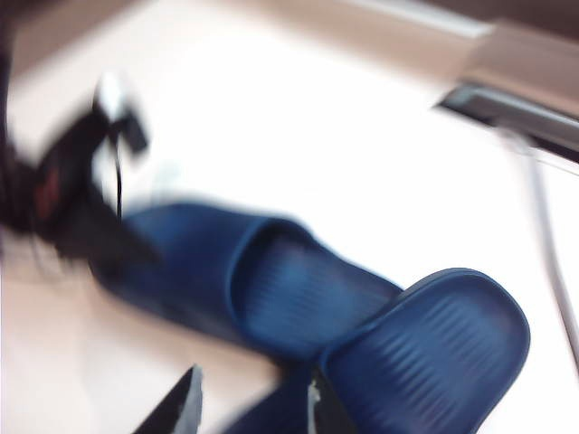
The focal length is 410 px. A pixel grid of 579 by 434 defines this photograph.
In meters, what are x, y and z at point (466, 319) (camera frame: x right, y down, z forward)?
(0.125, 0.076, 0.301)

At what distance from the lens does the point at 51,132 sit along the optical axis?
1.784ft

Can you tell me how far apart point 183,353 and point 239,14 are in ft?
1.689

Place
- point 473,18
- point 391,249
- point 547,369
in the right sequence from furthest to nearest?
point 473,18 → point 391,249 → point 547,369

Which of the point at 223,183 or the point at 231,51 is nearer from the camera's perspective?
the point at 223,183

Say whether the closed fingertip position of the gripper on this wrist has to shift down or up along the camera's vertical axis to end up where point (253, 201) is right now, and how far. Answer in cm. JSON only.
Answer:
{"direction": "up", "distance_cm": 5.2}

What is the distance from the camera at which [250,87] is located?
1.766 feet

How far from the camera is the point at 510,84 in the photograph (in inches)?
18.78

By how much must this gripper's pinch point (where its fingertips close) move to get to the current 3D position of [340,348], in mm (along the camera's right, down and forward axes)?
(40, 52, 181)

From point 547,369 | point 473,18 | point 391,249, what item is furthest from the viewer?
point 473,18

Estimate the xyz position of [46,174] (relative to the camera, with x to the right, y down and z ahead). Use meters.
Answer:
(-0.175, -0.029, 0.291)

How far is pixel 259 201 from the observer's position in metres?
0.431

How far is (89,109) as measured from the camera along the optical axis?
31.3cm

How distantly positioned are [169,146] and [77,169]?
20.7 cm

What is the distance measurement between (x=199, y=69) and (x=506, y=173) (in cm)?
41.3

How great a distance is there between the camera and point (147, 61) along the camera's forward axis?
60.2cm

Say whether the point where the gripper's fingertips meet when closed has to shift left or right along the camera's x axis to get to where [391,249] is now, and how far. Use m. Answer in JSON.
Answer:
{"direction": "right", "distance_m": 0.098}

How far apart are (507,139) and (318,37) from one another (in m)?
0.293

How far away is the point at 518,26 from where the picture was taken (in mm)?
447

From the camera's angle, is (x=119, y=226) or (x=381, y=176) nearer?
(x=119, y=226)

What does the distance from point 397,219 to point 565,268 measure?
142mm

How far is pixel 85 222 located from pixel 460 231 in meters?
0.313

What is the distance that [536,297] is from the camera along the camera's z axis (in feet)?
1.090

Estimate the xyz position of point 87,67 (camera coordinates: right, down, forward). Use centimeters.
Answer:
(-30.8, -22.1, 61.4)

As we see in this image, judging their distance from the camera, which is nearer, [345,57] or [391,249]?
[391,249]

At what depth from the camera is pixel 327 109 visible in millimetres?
494

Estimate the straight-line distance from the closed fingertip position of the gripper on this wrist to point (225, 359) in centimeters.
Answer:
26.8
